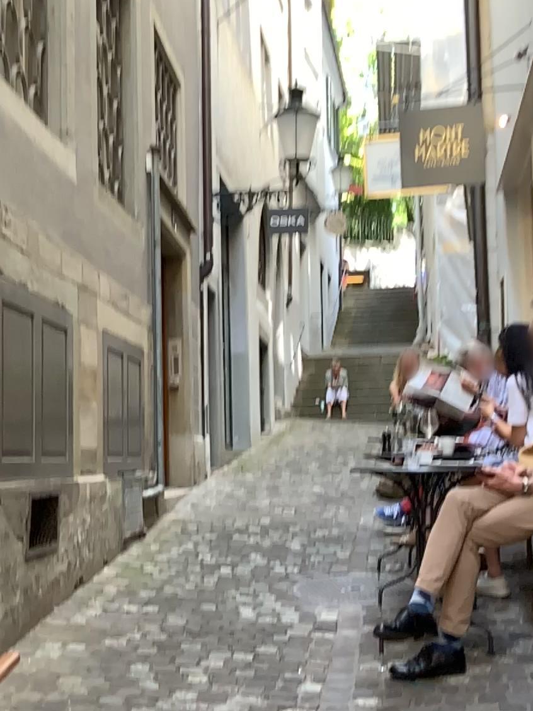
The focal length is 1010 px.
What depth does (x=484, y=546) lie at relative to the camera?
3765 millimetres

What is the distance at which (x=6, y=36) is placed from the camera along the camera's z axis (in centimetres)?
461

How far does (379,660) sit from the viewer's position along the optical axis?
3.85 meters

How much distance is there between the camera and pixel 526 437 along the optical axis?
4.76m

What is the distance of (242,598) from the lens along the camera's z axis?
494 centimetres

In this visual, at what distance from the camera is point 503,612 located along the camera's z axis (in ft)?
14.6

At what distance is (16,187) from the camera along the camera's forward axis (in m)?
4.56

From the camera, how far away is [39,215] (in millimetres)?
4866

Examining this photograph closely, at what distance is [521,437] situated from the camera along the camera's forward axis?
15.8 ft
